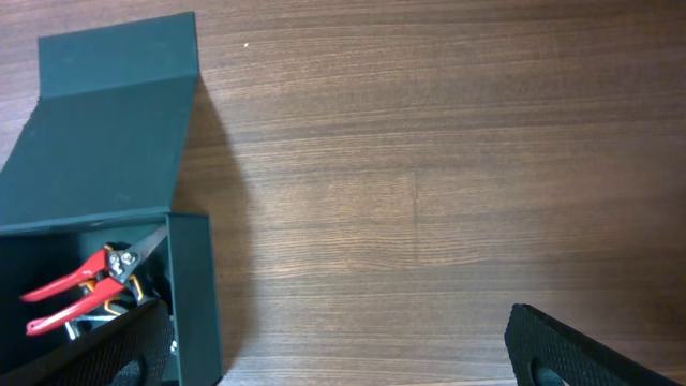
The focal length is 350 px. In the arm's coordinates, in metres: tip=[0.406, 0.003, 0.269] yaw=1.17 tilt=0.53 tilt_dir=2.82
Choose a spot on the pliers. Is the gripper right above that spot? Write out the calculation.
Pliers: pixel (110, 264)
Spot straight below the gripper: (352, 249)
Offset right in the picture ≈ -0.248 m
Offset up in the picture ≈ -0.015 m
Picture right, in the arm's axes = (cos(yaw), sin(yaw)) = (cos(1.17), sin(1.17)) = (0.390, 0.921)
Picture up, in the arm's axes = (-sin(yaw), cos(yaw)) = (-0.921, 0.390)
Move = offset right × picture right + offset up × picture up = -0.248 × (0.390, 0.921) + (-0.015) × (-0.921, 0.390) = (-0.083, -0.234) m
Goal = tip + move = (0.406, 0.003) + (-0.083, -0.234) = (0.323, -0.231) m
Length of the move = √((-0.083)² + (-0.234)²) = 0.248 m
Lined up (within 0.02 m)? 0.248 ≥ 0.02, so no
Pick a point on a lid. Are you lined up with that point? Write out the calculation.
Lid: pixel (91, 169)
Spot straight below the gripper: (352, 249)
Offset right in the picture ≈ -0.261 m
Offset up in the picture ≈ 0.080 m
Picture right, in the arm's axes = (cos(yaw), sin(yaw)) = (cos(1.17), sin(1.17)) = (0.390, 0.921)
Picture up, in the arm's axes = (-sin(yaw), cos(yaw)) = (-0.921, 0.390)
Move = offset right × picture right + offset up × picture up = -0.261 × (0.390, 0.921) + 0.080 × (-0.921, 0.390) = (-0.175, -0.209) m
Goal = tip + move = (0.406, 0.003) + (-0.175, -0.209) = (0.231, -0.206) m
Length of the move = √((-0.175)² + (-0.209)²) = 0.273 m
Lined up (within 0.02 m)? 0.273 ≥ 0.02, so no
